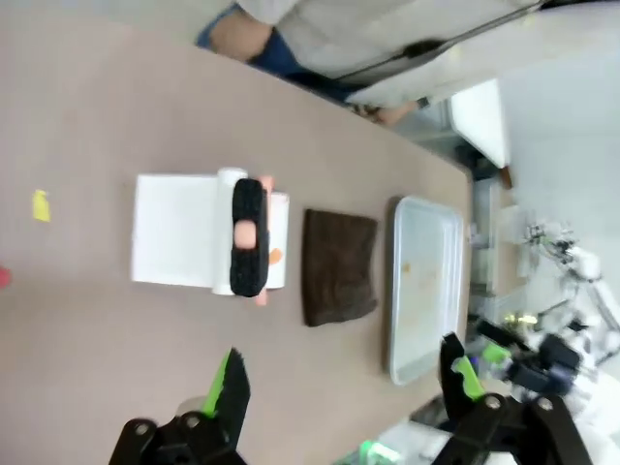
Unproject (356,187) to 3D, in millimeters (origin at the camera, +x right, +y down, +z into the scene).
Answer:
(76, -82, 565)

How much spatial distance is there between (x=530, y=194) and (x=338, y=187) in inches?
131.27

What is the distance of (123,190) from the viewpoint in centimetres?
30.5

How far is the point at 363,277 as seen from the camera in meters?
0.558

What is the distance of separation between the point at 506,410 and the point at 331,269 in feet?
1.377

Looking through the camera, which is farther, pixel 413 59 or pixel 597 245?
pixel 597 245

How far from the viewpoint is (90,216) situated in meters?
0.282

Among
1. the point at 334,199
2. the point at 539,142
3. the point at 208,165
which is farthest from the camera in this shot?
the point at 539,142

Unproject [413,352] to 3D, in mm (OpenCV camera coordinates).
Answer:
(223, 248, 711)

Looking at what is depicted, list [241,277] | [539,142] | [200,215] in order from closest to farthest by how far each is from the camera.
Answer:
[241,277] < [200,215] < [539,142]

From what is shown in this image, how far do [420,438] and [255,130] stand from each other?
33.74 inches

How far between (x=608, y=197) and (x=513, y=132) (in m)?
1.246

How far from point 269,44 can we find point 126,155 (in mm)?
325

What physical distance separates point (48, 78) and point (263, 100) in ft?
0.873

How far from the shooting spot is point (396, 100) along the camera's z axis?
0.580 metres

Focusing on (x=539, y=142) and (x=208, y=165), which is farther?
(x=539, y=142)

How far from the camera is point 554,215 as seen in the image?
2838 mm

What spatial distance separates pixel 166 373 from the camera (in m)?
0.335

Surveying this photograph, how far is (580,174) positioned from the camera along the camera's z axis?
264.7 centimetres

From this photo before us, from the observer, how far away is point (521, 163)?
3.125 meters

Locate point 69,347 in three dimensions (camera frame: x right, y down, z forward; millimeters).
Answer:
(-225, 102, 262)

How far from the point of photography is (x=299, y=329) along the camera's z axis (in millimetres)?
473

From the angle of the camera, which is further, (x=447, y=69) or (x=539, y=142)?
(x=539, y=142)
